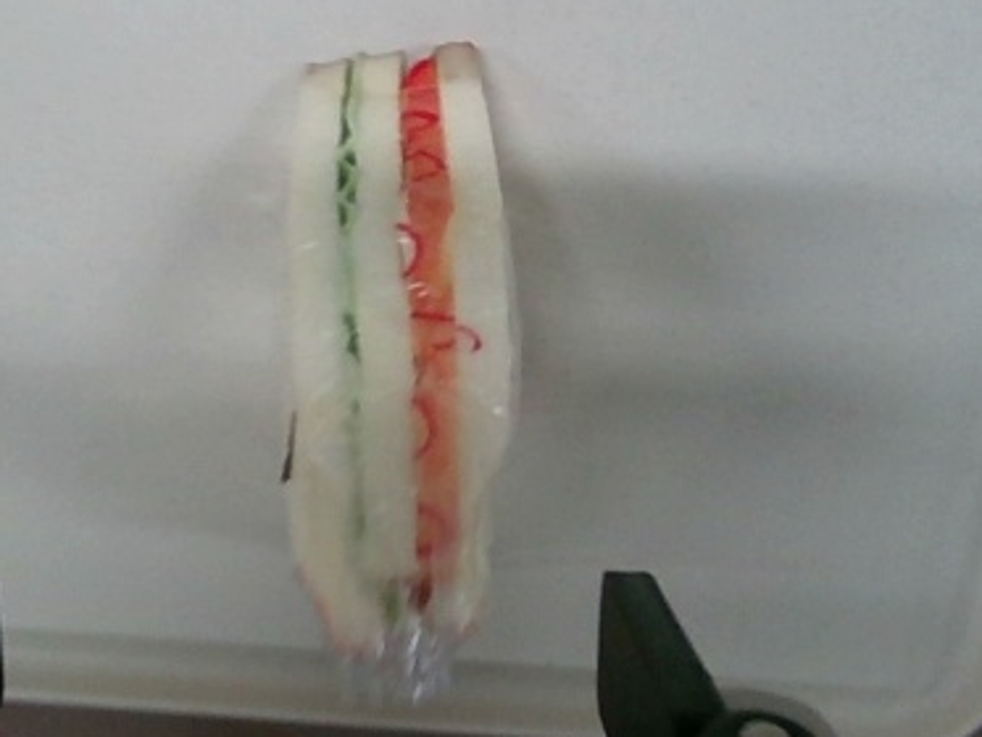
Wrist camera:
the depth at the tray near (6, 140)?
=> The depth is 0.283 m.
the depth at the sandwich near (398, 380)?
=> The depth is 0.215 m.
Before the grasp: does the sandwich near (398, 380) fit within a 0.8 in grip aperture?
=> No.
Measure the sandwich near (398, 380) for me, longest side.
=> Roughly 0.149 m at its longest.
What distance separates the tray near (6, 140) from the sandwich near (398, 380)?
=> ~0.141 m
